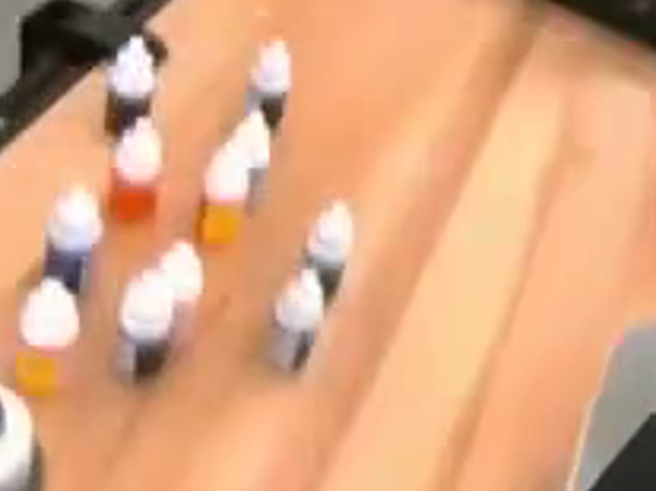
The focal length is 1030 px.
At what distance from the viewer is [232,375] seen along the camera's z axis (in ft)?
1.417

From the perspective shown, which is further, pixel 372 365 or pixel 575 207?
pixel 575 207

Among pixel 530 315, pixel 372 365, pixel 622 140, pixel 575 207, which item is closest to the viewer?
pixel 372 365

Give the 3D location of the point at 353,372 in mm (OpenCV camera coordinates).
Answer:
(12, 53, 445)

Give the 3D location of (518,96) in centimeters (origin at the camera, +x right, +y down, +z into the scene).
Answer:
(11.3, -8.9, 61.1)

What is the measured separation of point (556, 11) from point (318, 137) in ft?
0.781

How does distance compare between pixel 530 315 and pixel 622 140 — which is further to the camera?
pixel 622 140

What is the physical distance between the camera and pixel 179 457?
40.2 cm

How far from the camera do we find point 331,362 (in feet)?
1.460

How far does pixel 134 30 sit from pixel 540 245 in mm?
227

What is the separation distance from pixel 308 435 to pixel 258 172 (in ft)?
0.416

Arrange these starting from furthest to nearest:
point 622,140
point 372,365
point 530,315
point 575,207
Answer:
point 622,140, point 575,207, point 530,315, point 372,365

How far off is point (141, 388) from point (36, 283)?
63mm

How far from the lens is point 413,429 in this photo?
43.0 cm

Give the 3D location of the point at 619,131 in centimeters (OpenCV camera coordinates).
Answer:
(17.6, -7.0, 61.1)

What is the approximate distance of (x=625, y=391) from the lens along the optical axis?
1.257ft

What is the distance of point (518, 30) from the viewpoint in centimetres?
66.2

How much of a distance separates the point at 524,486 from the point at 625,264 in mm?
160

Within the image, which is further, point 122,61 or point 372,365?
point 122,61

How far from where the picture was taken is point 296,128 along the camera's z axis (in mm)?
544

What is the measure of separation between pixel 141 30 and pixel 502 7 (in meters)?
0.241

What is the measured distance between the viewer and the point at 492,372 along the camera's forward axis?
459mm

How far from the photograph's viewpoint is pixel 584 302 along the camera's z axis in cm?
50.3
